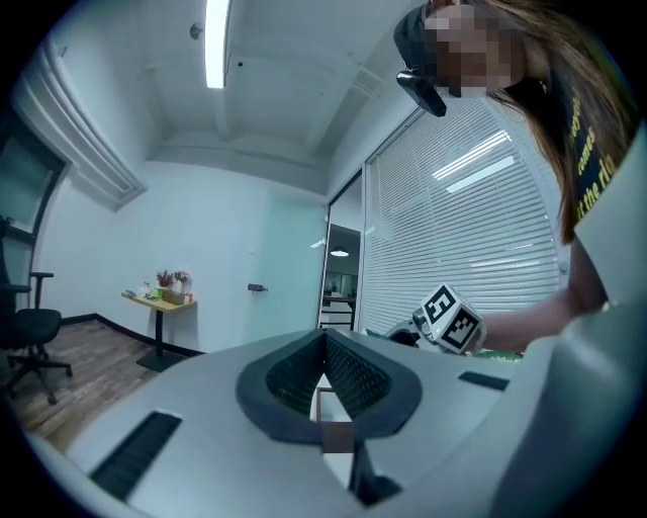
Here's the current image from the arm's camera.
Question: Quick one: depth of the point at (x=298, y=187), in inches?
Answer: 89.5

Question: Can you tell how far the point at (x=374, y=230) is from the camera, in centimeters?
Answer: 117.4

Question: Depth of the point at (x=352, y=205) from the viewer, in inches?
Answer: 92.0

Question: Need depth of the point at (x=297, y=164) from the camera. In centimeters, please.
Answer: 237.4

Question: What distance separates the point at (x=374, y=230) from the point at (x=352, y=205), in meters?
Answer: 1.312

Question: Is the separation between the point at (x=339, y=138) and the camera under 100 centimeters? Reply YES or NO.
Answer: NO

